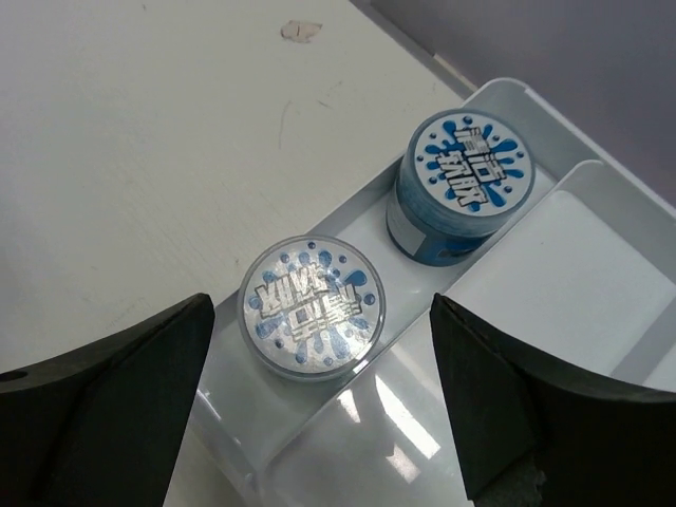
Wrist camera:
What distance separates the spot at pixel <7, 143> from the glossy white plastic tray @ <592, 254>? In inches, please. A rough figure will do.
That's roughly 15 inches.
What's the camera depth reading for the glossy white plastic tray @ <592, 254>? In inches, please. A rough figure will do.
About 10 inches from the camera.
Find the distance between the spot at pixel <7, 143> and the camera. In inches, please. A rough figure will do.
I'd estimate 11 inches.
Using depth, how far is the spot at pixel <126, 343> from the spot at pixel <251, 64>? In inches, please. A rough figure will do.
Looks like 10 inches.
